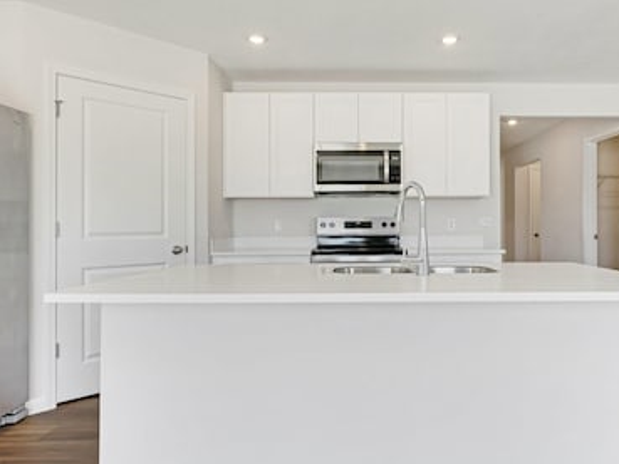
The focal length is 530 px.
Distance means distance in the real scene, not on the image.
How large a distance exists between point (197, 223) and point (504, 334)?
251 cm

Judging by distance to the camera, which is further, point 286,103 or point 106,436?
point 286,103

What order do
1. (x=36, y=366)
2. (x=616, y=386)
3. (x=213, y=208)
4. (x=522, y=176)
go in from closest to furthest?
1. (x=616, y=386)
2. (x=36, y=366)
3. (x=213, y=208)
4. (x=522, y=176)

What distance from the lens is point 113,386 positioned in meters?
1.77

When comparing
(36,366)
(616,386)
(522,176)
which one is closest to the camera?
(616,386)

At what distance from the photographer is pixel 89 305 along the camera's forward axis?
3.24m

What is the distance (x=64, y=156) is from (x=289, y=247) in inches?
73.7

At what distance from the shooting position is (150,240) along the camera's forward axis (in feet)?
11.4

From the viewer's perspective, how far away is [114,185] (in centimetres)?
333

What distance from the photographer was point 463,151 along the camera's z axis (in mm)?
4025

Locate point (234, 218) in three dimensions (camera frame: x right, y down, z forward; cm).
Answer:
(-61, -11, 448)

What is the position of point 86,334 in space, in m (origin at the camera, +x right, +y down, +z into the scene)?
(-1.29, 0.60, 3.24)

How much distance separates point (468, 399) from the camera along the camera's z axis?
1.69 metres

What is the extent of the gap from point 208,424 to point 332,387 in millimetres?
416

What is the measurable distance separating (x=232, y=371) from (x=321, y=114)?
269cm

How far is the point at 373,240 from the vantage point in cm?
426

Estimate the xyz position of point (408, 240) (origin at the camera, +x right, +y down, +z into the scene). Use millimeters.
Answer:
(833, 69, 4330)

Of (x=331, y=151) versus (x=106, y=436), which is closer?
(x=106, y=436)

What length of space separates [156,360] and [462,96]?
10.4 feet

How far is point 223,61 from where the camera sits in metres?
3.88

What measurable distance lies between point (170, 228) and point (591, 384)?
2.70 m

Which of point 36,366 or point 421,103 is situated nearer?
point 36,366

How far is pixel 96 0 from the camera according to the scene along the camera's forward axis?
9.55 feet
